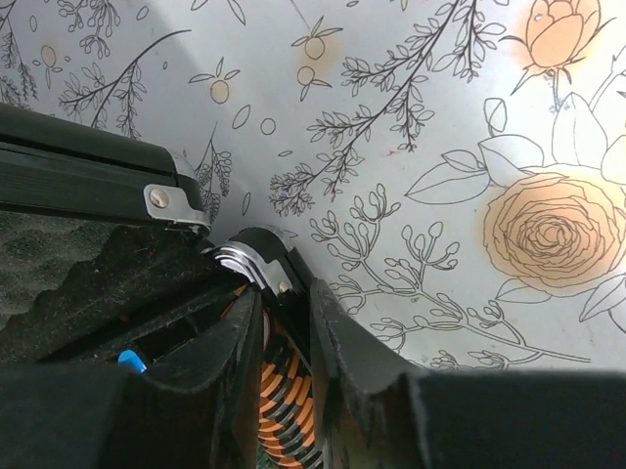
Input: Tell me how far into the scene the spot at 503,59 sits, measured from the camera.
Output: 11.8 cm
Input: Give me the range from the camera to the spot at 424,21.
Output: 12.1 cm
Input: how far away is the spot at 290,285 from the camera in this shot
Output: 14.2 cm
Input: Any idea how far the spot at 516,204 is from the spot at 503,59?
Output: 4.2 cm
Input: Along the viewing direction, how far away is the spot at 69,349?
Output: 19.1 cm
Input: How much distance separates the camera from the spot at 516,204?
Output: 13.1 cm
Input: Next: the spot at 497,344 or the spot at 615,144, which is closer to the camera?
Output: the spot at 615,144
Input: how far is the spot at 424,21 from the spot at 290,285 in real life
Output: 8.9 cm
